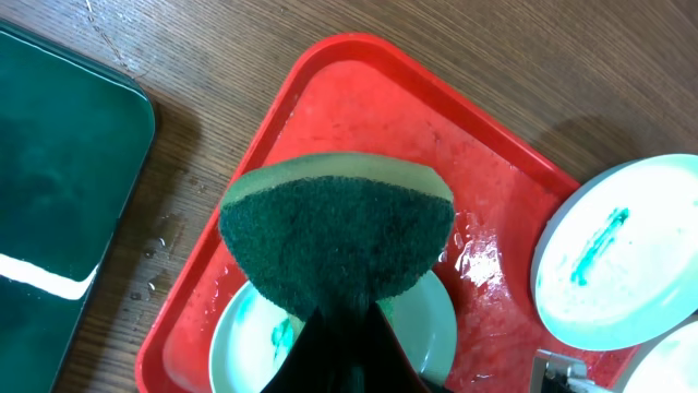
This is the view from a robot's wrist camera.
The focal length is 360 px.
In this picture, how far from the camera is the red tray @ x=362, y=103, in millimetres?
Roughly 247 millimetres
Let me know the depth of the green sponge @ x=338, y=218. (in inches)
Roughly 3.1 inches
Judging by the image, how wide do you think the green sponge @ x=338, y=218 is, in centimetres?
Roughly 5.4 centimetres
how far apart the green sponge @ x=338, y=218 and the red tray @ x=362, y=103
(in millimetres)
Roughly 182 millimetres
